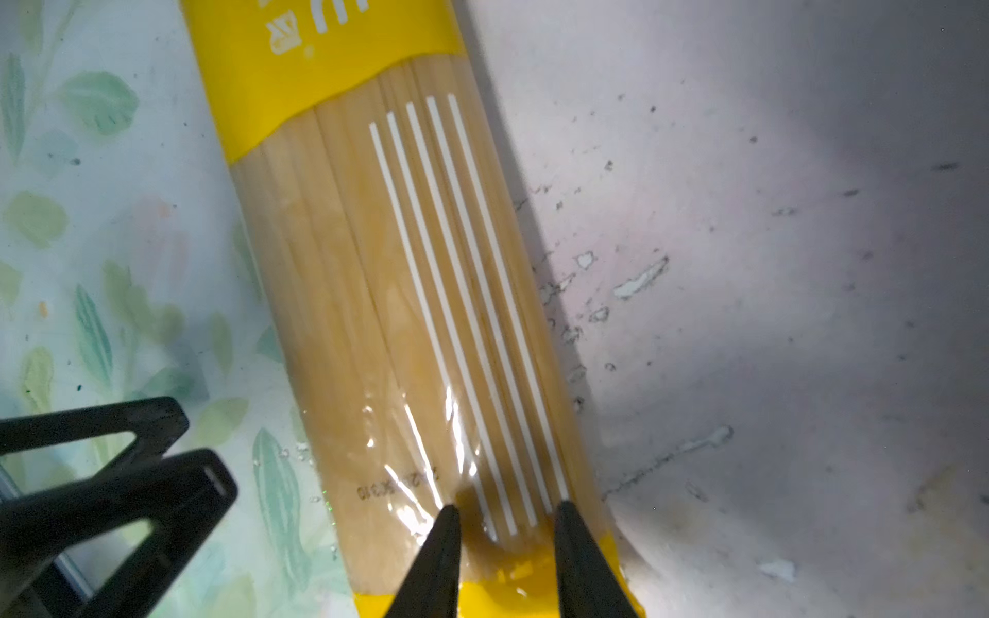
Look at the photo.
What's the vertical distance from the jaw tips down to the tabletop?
2.1 cm.
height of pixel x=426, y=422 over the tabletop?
2.5 cm.
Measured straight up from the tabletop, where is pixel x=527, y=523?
2.1 cm.
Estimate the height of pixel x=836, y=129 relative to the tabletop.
0.0 cm.
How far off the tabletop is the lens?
10.5 cm.
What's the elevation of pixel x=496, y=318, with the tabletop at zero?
2.1 cm.
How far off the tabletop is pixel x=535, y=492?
2.0 cm.
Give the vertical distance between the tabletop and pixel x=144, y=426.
2.2 cm.
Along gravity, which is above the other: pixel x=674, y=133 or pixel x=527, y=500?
Pixel x=527, y=500.
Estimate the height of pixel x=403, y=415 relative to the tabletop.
2.5 cm.
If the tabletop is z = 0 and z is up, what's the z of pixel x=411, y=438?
2.5 cm.
